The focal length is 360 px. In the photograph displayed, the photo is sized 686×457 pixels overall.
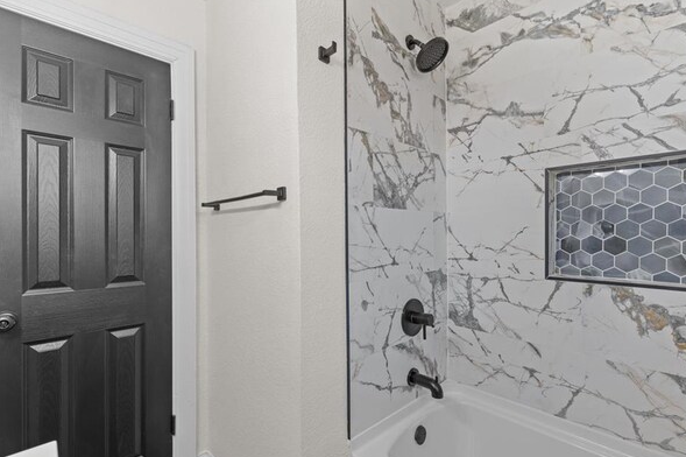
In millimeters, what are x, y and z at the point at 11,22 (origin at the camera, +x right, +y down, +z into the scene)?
(-1182, -730, 1294)

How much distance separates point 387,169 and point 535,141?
0.68m

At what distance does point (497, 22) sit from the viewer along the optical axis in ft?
5.72

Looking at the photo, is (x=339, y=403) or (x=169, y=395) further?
(x=169, y=395)

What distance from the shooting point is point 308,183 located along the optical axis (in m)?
1.21

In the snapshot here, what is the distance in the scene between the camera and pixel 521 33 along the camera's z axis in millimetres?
1663

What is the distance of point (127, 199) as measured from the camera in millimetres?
1511

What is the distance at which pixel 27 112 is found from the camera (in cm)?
130

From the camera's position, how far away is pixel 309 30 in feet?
4.07

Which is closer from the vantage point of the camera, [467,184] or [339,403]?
[339,403]

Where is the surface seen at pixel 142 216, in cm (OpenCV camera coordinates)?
(-86, -5, 155)

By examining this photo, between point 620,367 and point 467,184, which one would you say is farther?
point 467,184

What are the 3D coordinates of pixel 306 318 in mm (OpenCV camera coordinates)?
(-122, 305, 1197)

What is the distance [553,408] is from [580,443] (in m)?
0.15

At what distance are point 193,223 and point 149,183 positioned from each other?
10.0 inches

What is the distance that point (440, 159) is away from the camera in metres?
1.88

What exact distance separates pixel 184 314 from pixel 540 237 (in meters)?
1.65

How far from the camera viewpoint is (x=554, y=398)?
4.97ft

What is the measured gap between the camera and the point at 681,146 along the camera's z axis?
124 cm

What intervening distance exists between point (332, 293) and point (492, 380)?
101cm

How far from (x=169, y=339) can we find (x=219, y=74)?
1.24 m
